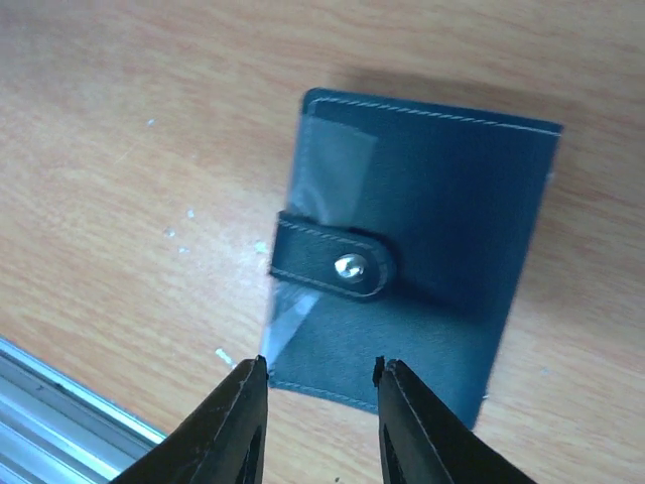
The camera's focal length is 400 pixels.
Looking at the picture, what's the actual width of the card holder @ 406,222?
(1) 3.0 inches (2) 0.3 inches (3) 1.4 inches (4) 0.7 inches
1
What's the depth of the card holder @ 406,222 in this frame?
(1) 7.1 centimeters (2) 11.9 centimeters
2
